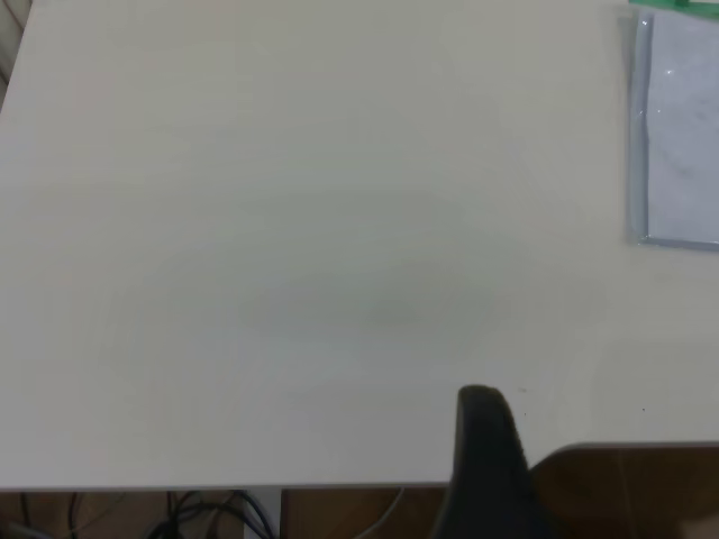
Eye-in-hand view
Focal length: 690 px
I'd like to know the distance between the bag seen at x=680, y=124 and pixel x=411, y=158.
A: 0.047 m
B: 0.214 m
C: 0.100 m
B
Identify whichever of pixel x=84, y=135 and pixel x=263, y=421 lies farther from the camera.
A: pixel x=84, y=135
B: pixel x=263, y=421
A
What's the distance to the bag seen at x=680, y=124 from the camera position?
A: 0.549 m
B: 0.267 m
A
